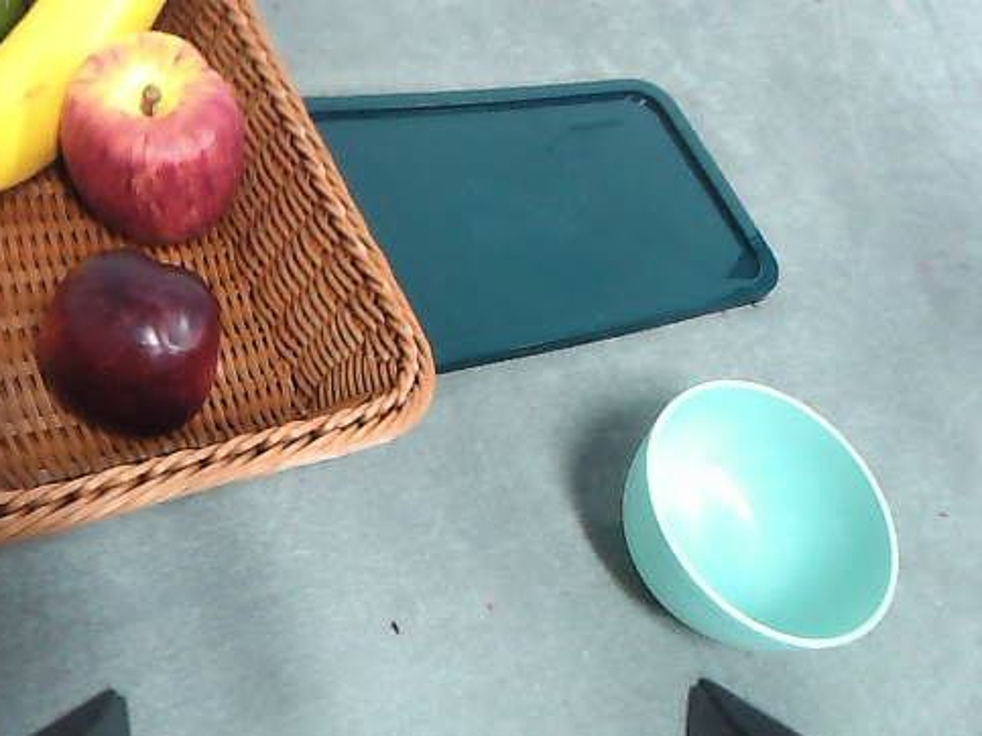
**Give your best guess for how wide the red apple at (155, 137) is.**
approx. 2.9 inches

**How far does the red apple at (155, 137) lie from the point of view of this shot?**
approx. 13.3 inches

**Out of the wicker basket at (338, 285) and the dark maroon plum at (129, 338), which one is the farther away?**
the wicker basket

